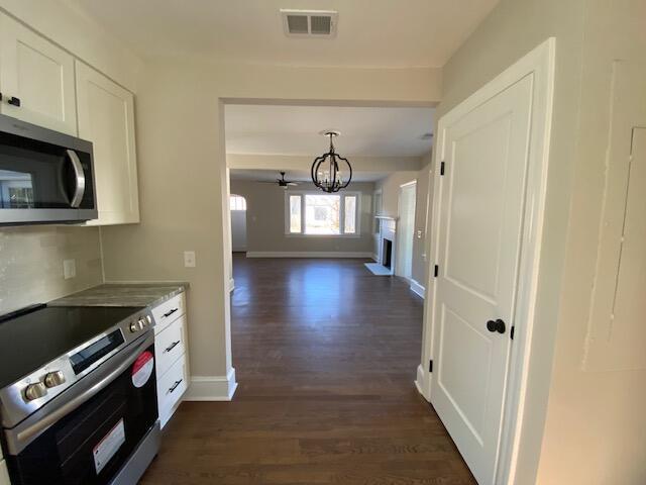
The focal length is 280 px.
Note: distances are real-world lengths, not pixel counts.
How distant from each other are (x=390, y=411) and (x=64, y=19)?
3.00 metres

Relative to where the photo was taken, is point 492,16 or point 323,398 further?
point 323,398

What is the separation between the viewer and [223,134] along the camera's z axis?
2115 mm

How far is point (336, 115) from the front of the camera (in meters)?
2.95

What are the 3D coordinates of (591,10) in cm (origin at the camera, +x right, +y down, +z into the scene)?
(90, -78, 96)

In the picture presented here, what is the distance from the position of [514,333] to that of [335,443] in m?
1.28

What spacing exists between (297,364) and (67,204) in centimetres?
215

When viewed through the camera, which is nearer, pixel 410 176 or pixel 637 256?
pixel 637 256

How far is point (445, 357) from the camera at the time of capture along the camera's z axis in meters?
1.95

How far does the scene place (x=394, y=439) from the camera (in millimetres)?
1848

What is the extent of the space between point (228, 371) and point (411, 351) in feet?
6.08

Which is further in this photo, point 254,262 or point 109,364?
point 254,262

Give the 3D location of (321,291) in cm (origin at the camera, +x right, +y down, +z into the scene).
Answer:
(-3, 90, 526)

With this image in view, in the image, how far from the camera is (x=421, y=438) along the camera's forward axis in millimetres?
1854

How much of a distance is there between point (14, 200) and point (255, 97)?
55.8 inches

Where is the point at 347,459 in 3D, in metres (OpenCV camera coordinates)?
(0.15, 1.29, 1.70)

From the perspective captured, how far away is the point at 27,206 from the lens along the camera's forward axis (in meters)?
1.19

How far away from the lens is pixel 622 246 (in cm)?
105

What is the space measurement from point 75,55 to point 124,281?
1.41 metres

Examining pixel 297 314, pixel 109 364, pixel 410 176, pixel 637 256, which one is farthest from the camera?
pixel 410 176

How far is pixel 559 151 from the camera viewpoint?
41.6 inches

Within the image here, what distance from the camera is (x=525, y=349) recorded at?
1.21 m

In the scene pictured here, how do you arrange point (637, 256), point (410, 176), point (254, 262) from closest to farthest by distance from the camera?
point (637, 256)
point (410, 176)
point (254, 262)
